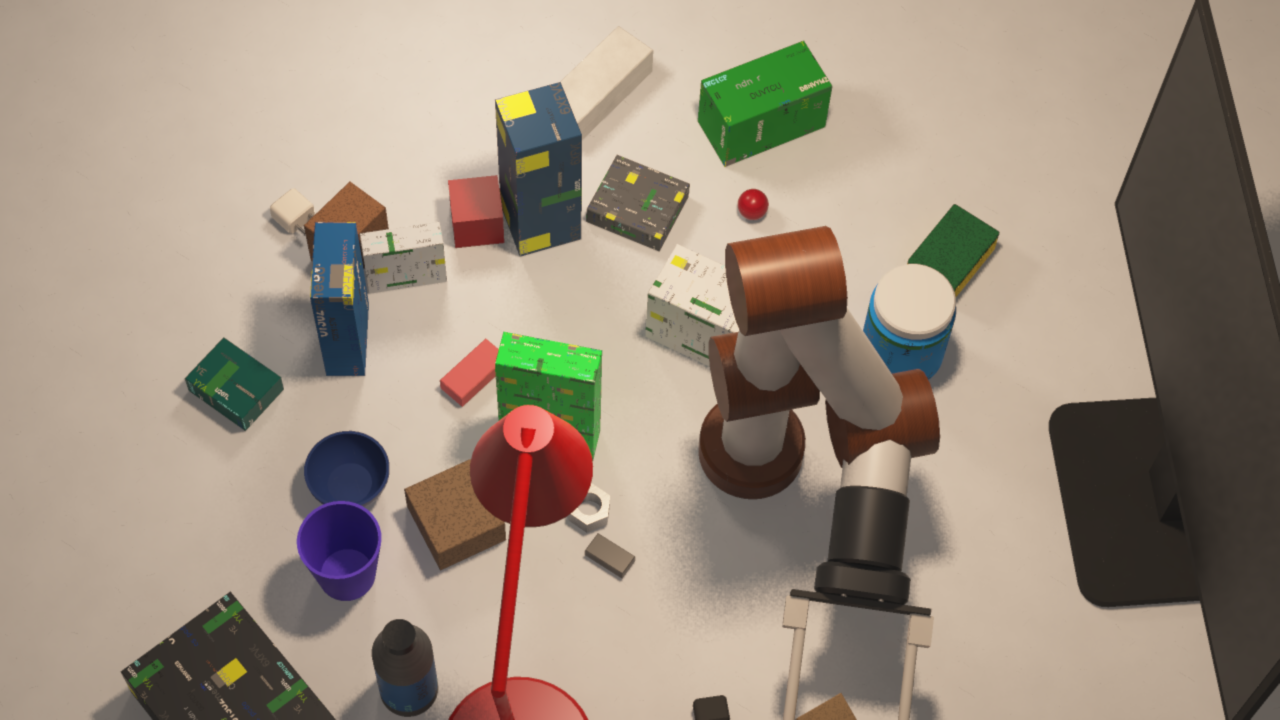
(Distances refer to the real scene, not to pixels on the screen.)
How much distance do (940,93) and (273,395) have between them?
79.7 cm

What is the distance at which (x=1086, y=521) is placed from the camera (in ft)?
7.291

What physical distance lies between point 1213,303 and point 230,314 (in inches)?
38.73

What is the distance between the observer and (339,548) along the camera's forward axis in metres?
2.190

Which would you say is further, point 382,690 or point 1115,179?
point 1115,179

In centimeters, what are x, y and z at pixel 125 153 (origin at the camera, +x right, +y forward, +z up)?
(-54.9, 240.6, 22.0)

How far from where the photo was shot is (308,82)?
8.056 ft

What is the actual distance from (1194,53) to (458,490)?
79.9 cm

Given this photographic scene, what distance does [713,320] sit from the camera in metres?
2.223

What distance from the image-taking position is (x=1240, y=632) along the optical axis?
1.966 m

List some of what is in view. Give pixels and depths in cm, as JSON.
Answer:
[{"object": "block", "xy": [606, 77], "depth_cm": 241.7}, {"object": "plug", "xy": [292, 211], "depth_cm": 235.0}]

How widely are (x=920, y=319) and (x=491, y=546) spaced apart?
1.556 ft

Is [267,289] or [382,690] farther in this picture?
[267,289]

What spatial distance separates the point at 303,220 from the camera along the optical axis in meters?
2.361

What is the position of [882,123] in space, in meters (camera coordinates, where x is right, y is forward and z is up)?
(0.263, 2.450, 0.257)

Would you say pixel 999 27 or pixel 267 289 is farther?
pixel 999 27

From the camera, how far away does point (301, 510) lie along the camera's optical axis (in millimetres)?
2217

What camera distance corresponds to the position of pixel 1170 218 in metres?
2.093
